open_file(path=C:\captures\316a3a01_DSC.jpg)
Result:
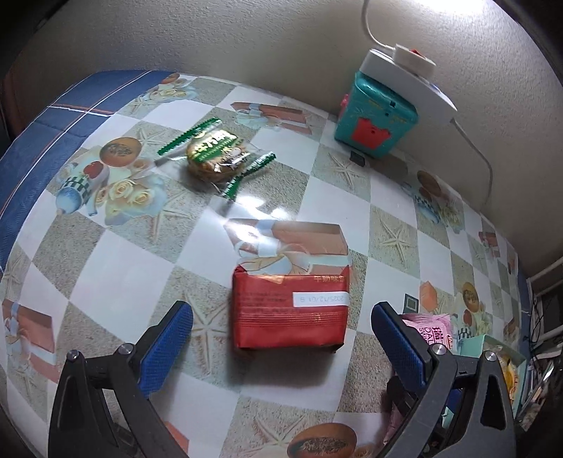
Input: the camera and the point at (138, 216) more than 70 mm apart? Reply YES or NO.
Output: YES
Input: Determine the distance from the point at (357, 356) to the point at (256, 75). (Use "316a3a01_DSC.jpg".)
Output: 348 mm
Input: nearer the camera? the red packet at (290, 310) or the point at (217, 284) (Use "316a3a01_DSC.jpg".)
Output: the red packet at (290, 310)
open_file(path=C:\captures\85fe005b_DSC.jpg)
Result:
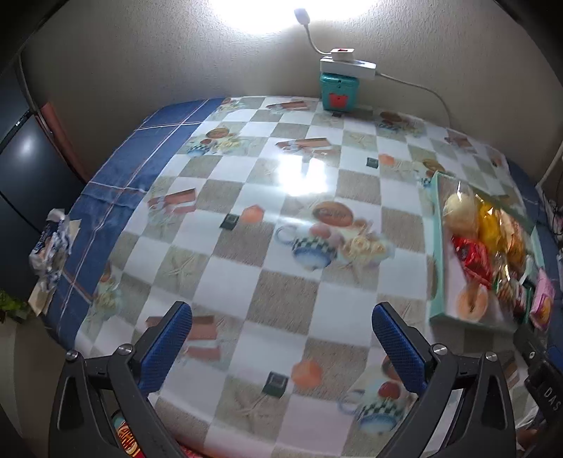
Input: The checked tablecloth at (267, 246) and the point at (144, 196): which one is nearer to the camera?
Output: the checked tablecloth at (267, 246)
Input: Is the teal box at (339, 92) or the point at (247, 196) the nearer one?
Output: the point at (247, 196)
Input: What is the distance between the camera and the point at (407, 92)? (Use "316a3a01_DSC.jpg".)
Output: 158 mm
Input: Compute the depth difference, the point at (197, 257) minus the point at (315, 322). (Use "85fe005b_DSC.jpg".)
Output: 48 mm
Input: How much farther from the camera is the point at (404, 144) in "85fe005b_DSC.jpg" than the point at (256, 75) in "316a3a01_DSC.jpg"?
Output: 101 mm
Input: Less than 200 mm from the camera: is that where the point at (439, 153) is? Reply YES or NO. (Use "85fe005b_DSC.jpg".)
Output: NO
